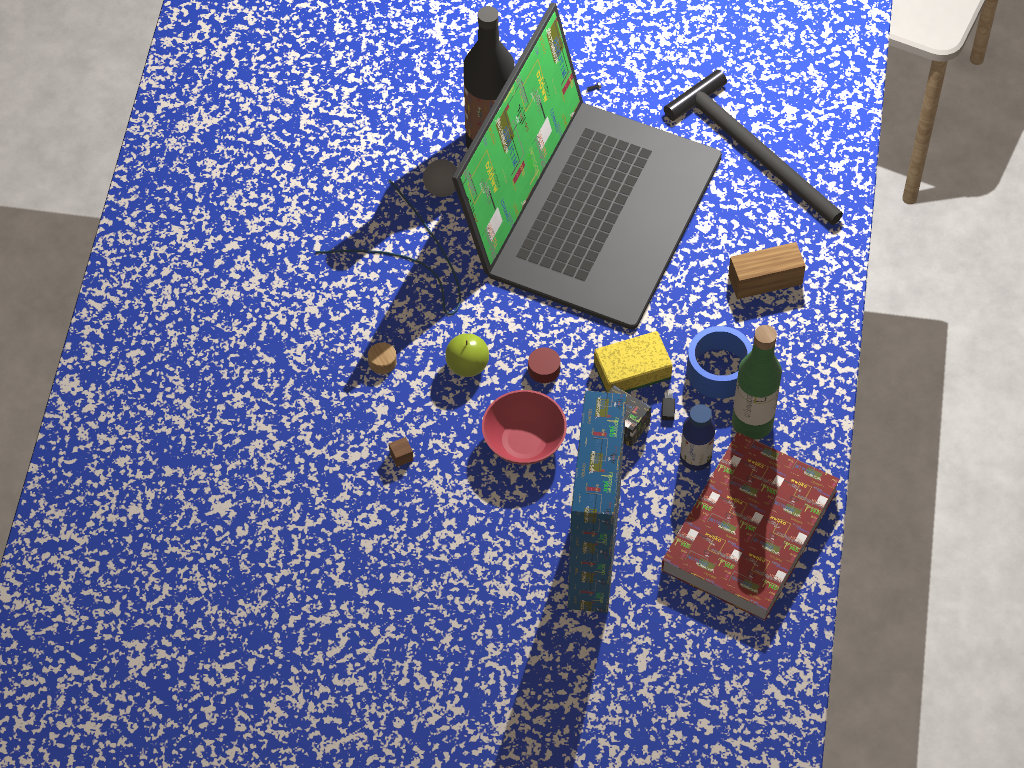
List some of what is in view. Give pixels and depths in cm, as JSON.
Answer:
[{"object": "plug", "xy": [668, 406], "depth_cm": 365.6}, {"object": "box", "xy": [596, 501], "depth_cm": 327.0}]

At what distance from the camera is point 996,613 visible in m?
4.436

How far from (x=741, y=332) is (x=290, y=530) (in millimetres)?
726

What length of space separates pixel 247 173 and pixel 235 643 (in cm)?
79.7

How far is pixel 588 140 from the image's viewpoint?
3.909 m

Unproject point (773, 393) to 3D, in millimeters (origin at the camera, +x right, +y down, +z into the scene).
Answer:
(364, 13, 3546)

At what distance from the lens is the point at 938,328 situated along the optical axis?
4751 mm

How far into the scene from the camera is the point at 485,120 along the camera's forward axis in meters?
3.667

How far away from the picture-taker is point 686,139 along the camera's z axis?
391.1 cm

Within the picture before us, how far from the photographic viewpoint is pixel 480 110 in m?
3.802

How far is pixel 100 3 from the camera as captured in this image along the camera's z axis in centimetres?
517.5

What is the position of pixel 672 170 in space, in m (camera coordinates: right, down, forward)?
(0.245, -0.325, 3.879)

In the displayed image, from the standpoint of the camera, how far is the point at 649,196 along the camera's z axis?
3.853 m

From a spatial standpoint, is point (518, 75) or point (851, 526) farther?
point (851, 526)

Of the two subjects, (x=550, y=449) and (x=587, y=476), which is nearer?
(x=587, y=476)

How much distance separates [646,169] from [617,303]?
251 mm

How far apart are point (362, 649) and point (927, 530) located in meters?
1.420

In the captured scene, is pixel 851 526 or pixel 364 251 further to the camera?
pixel 851 526
